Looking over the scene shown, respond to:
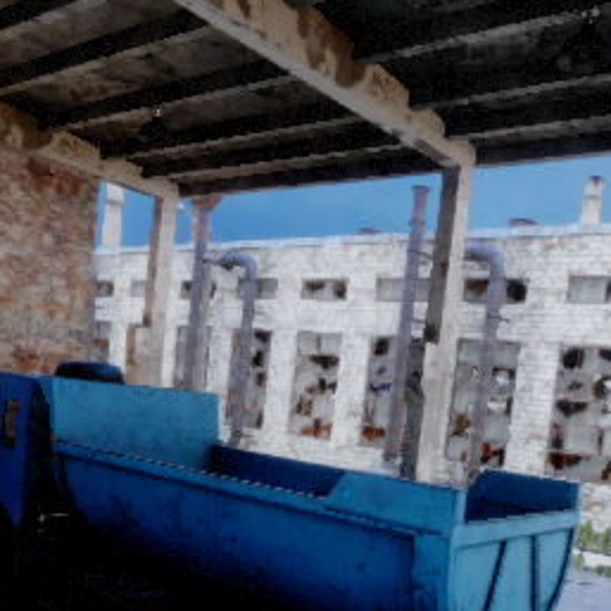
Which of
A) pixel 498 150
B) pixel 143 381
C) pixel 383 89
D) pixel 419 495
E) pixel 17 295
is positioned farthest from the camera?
pixel 143 381

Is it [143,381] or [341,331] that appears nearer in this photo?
[143,381]

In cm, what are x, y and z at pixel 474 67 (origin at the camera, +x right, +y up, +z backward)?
(214, 284, -1026)

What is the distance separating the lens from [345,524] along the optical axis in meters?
6.54

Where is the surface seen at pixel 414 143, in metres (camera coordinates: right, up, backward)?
(1.58, 2.16, -11.49)

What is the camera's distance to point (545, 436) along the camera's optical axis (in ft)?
94.7

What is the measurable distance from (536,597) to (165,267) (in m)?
11.5

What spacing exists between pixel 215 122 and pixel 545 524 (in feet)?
29.3

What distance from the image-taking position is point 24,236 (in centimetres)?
1517

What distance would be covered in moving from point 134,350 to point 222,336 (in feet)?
83.4

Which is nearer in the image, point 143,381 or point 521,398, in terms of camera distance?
point 143,381

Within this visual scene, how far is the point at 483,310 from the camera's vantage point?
31635 mm

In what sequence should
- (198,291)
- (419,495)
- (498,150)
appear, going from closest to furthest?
(419,495), (498,150), (198,291)

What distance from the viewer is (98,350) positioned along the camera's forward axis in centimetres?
5679

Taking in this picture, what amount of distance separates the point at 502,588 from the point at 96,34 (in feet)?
29.4

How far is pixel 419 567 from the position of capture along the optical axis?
5.92m

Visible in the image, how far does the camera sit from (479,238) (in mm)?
32272

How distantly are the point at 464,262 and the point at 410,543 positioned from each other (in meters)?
27.4

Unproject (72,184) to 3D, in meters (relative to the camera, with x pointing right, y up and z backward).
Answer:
(-4.55, 2.18, -15.99)

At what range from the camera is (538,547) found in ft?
23.2

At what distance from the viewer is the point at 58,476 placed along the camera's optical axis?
943 cm

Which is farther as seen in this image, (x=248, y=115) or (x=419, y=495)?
(x=248, y=115)

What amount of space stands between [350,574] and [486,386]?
24.1m
